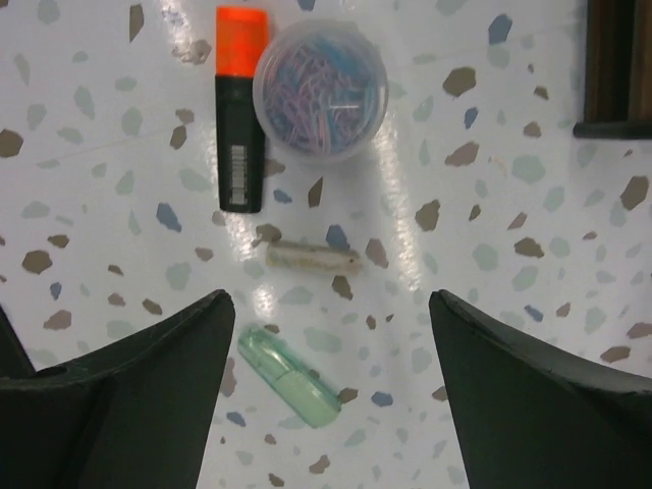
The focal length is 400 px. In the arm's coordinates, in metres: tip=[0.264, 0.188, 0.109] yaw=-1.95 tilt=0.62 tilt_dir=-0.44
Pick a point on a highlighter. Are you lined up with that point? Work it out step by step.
Highlighter: pixel (307, 394)
Where the gripper would land if it went straight down: (325, 237)
Offset right in the image ≈ -0.013 m
Offset up in the image ≈ -0.104 m
Image right, in the arm's axes = (cos(yaw), sin(yaw)) = (cos(-1.95), sin(-1.95)) = (-0.370, -0.929)
Image up, in the arm's axes = (-sin(yaw), cos(yaw)) = (0.929, -0.370)
Move = offset right · image right + offset up · image up = -0.013 · (-0.370, -0.929) + (-0.104) · (0.929, -0.370) = (-0.092, 0.051) m
New position = tip + move = (0.264, 0.188) + (-0.092, 0.051) = (0.172, 0.239) m
Length of the move = √((-0.092)² + 0.051²) = 0.105 m
Lined up (within 0.02 m)? 0.105 ≥ 0.02, so no
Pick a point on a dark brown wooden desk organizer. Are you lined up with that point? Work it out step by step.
Dark brown wooden desk organizer: pixel (618, 25)
Where the gripper would land if it went straight down: (325, 237)
Offset right in the image ≈ 0.146 m
Offset up in the image ≈ 0.112 m
Image right, in the arm's axes = (cos(yaw), sin(yaw)) = (cos(-1.95), sin(-1.95)) = (-0.370, -0.929)
Image up, in the arm's axes = (-sin(yaw), cos(yaw)) = (0.929, -0.370)
Move = offset right · image right + offset up · image up = 0.146 · (-0.370, -0.929) + 0.112 · (0.929, -0.370) = (0.050, -0.177) m
New position = tip + move = (0.264, 0.188) + (0.050, -0.177) = (0.314, 0.011) m
Length of the move = √(0.050² + (-0.177)²) = 0.184 m
Lined up (within 0.02 m)? 0.184 ≥ 0.02, so no
